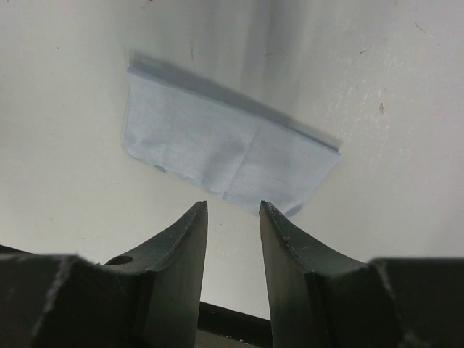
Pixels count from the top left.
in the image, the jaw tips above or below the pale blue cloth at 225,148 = below
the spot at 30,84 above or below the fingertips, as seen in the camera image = above
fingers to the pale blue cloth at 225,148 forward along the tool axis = 52 mm
